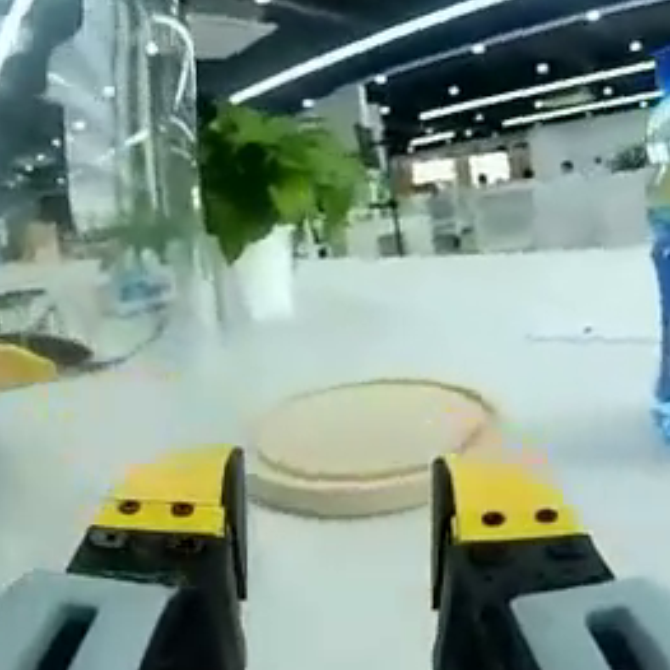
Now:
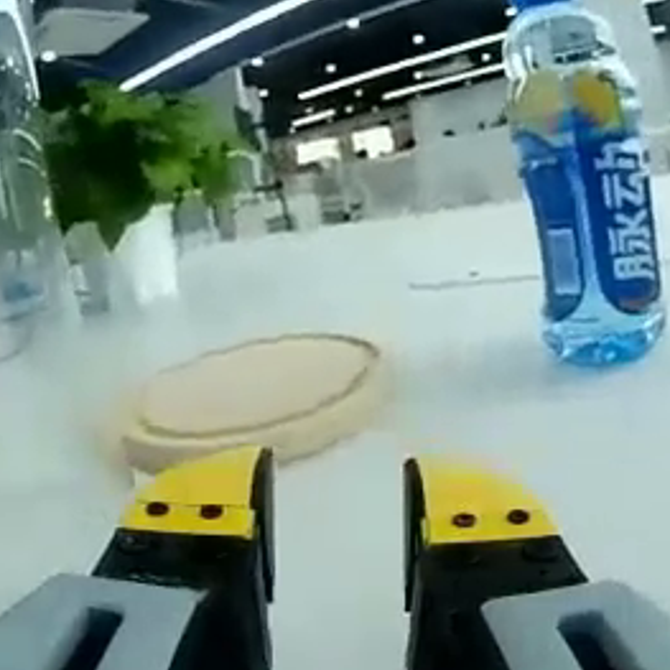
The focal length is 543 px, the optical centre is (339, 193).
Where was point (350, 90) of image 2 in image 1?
[471, 114]
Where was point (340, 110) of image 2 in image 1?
[459, 133]
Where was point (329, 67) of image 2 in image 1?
[452, 90]
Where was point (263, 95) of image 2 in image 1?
[384, 113]
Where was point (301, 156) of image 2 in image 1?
[418, 176]
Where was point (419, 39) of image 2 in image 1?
[542, 68]
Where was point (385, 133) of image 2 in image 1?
[503, 159]
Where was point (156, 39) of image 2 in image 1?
[282, 49]
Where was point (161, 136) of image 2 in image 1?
[290, 161]
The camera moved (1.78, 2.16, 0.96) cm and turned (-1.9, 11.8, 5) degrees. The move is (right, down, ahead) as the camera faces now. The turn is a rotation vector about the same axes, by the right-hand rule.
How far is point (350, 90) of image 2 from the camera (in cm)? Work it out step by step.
Match in image 1: (471, 114)
Lens distortion: small
Without the rotation = (471, 114) rotated by (1.9, -11.8, -5) degrees = (349, 92)
Disparity in y = 92 − 90 = 2 px, too small to triangulate
Estimated depth ≈ 507.2 cm
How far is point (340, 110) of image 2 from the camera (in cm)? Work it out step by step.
Match in image 1: (459, 133)
Lens distortion: small
Without the rotation = (459, 133) rotated by (1.9, -11.8, -5) degrees = (339, 111)
Disparity in x = 339 − 340 = -1 px, too small to triangulate
Estimated depth ≈ 508.8 cm
